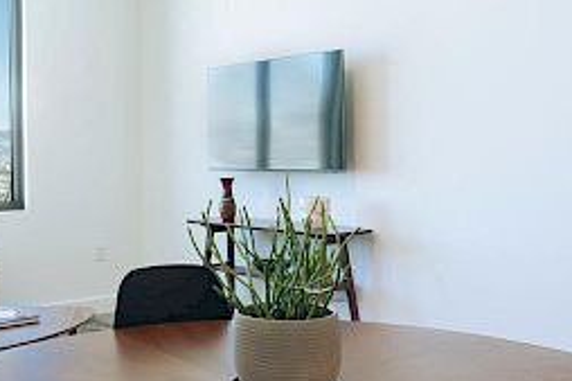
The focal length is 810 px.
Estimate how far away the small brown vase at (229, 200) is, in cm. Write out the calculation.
Endpoints: (227, 176), (227, 224)
Actual span ≈ 27.9 cm
Apparent span = 224 - 176 = 48 px
Depth = focal length · actual span / apparent span = 810 · 27.9 / 48 = 470.8 cm
